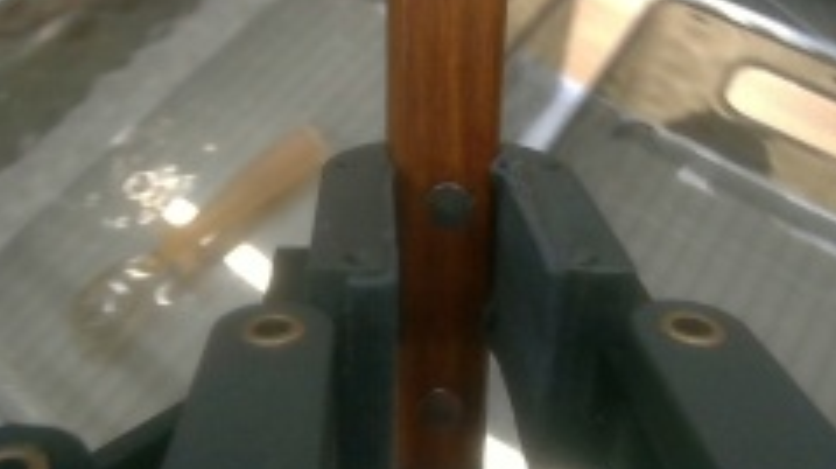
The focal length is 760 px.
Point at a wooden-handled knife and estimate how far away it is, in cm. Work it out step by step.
Pixel: (445, 85)
Opposite edges: (390, 154), (494, 154)
Size in pixels = 494 - 390 = 104 px
Physical size ≈ 1.2 cm
Depth = focal length · physical size / size in pixels = 760 · 1.2 / 104 = 8.8 cm
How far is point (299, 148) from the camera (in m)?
0.32
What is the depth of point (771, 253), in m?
0.30
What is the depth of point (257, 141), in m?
0.35
